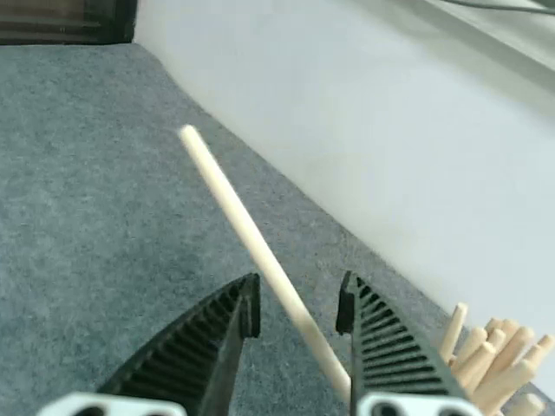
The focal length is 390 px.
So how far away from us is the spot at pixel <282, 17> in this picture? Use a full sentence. The spot at pixel <282, 17> lies at roughly 0.416 meters from the camera.
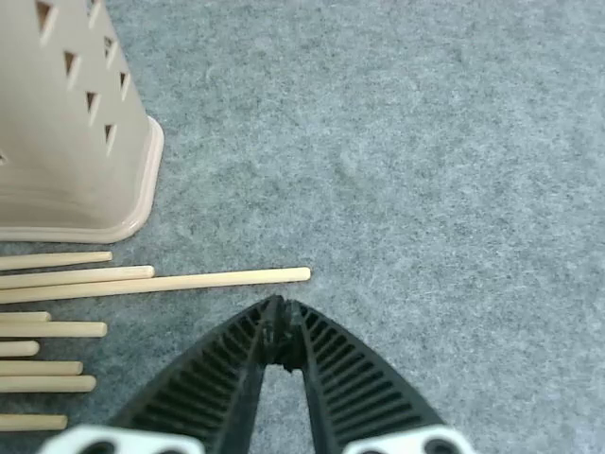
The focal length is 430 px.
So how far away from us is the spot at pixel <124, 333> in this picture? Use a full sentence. The spot at pixel <124, 333> lies at roughly 0.167 meters from the camera.
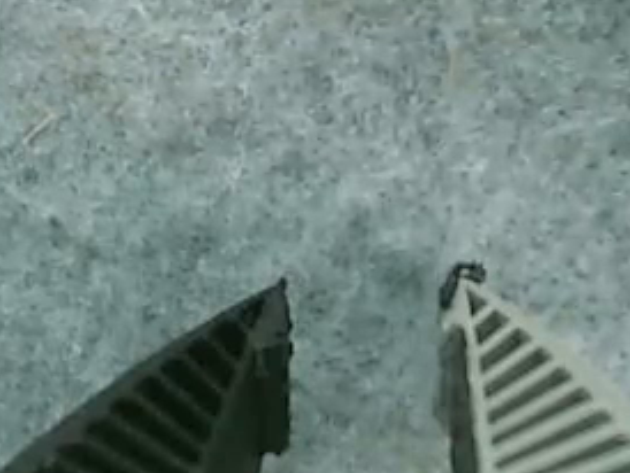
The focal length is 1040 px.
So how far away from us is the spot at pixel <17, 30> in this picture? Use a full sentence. The spot at pixel <17, 30> lies at roughly 0.136 meters from the camera.
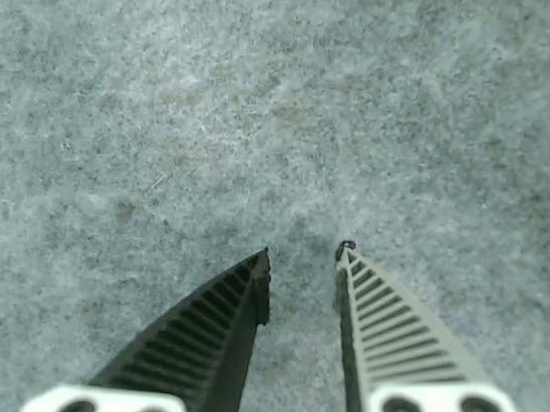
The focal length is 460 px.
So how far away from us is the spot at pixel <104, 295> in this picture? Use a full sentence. The spot at pixel <104, 295> lies at roughly 0.136 meters from the camera.
